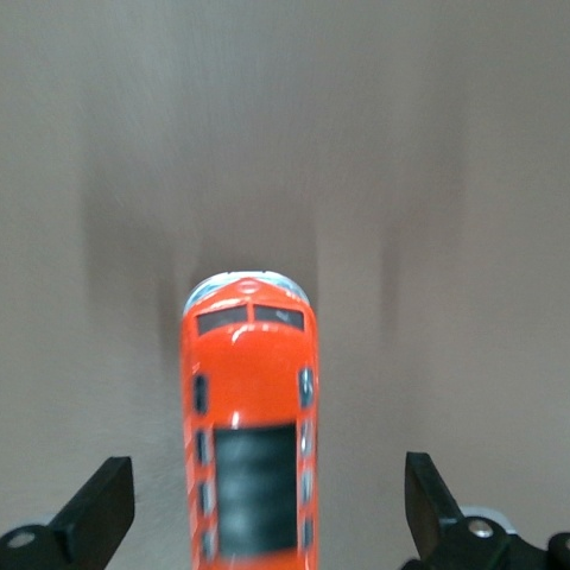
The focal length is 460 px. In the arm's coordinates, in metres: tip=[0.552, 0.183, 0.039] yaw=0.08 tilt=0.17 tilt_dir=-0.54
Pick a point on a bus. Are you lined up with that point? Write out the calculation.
Bus: pixel (253, 416)
Where the gripper would land: (271, 464)
Gap right in the picture ≈ -0.006 m
Gap up in the picture ≈ 0.026 m
Picture right, in the arm's axes = (cos(yaw), sin(yaw)) = (cos(0.08), sin(0.08)) = (0.997, 0.080)
Picture up, in the arm's axes = (-sin(yaw), cos(yaw)) = (-0.080, 0.997)
Move = gap right × picture right + gap up × picture up = -0.006 × (0.997, 0.080) + 0.026 × (-0.080, 0.997) = (-0.008, 0.025) m
Goal = tip + move = (0.552, 0.183) + (-0.008, 0.025) = (0.544, 0.208) m
Length of the move = √((-0.008)² + 0.025²) = 0.026 m
Lined up (within 0.02 m)? 0.026 ≥ 0.02, so no
